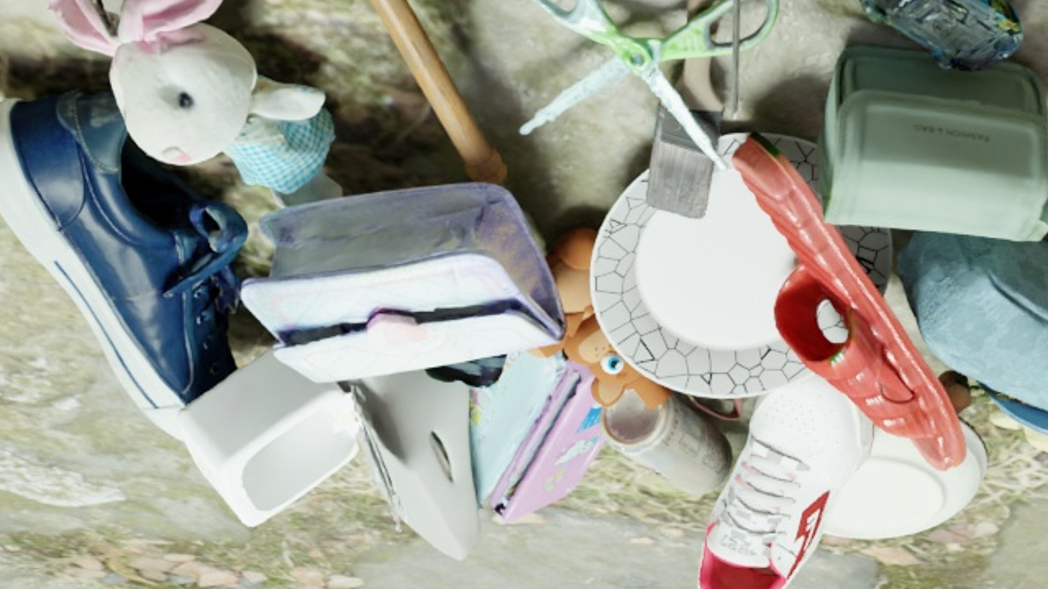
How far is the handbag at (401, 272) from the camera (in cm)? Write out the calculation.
Opposite edges: (243, 305), (547, 260)
True span parallel to the image plane ≈ 17.9 cm
Apparent span = sqrt((547 - 243)^2 + (305 - 260)^2) = 307 px
Focal length ≈ 1500 px
Distance = focal length * true span / apparent span = 1500 * 17.9 / 307 = 87.5 cm
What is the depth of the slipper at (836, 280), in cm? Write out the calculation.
Opposite edges: (734, 152), (947, 470)
True span parallel to the image plane ≈ 22.8 cm
Apparent span = sqrt((947 - 734)^2 + (470 - 152)^2) = 383 px
Distance = focal length * true span / apparent span = 1500 * 22.8 / 383 = 89.3 cm
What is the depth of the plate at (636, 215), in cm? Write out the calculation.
Opposite edges: (590, 266), (893, 266)
True span parallel to the image plane ≈ 18.9 cm
Apparent span = 893 - 590 = 303 px
Distance = focal length * true span / apparent span = 1500 * 18.9 / 303 = 93.6 cm
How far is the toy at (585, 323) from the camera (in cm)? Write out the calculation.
Opposite edges: (570, 230), (652, 408)
True span parallel to the image plane ≈ 12.6 cm
Apparent span = sqrt((652 - 570)^2 + (408 - 230)^2) = 196 px
Distance = focal length * true span / apparent span = 1500 * 12.6 / 196 = 96.4 cm
